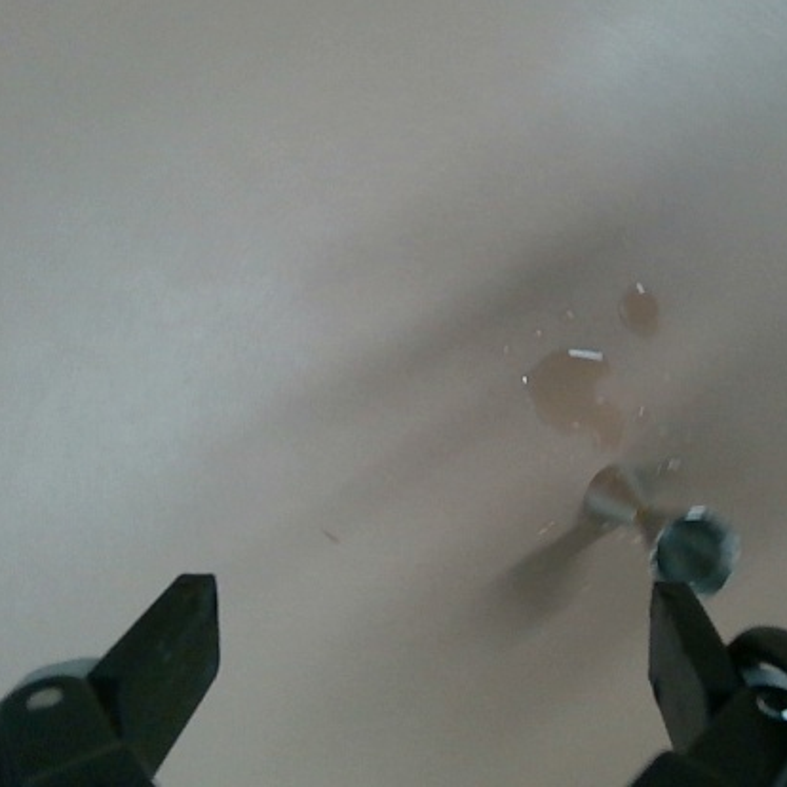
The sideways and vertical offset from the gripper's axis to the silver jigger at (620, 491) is 0.103 m right and 0.069 m down.
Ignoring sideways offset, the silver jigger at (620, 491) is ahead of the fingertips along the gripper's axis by 0.327 m.
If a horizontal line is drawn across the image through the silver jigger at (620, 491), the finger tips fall below it.
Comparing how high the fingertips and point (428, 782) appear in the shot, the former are higher.
